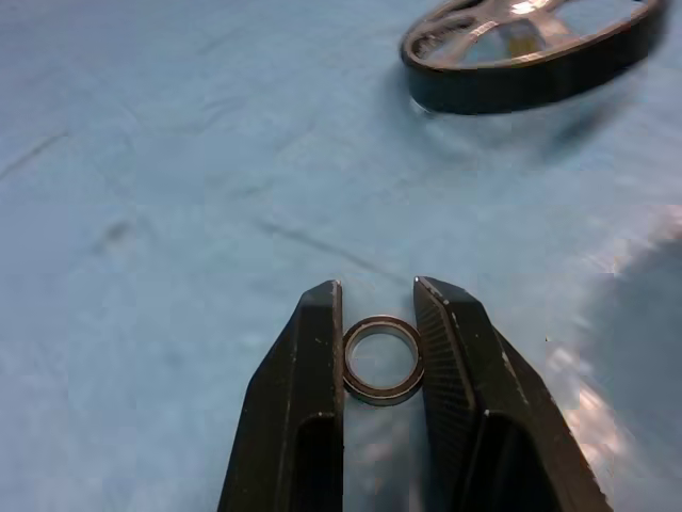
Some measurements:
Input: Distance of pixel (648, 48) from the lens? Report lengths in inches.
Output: 4.7 inches.
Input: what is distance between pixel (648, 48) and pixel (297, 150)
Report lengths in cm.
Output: 11.0 centimetres.
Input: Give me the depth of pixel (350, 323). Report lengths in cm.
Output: 10.3 centimetres.
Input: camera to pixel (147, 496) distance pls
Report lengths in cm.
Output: 8.6 centimetres.
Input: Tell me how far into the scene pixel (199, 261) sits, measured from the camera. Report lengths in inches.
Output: 4.8 inches.
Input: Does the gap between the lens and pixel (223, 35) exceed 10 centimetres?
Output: Yes.
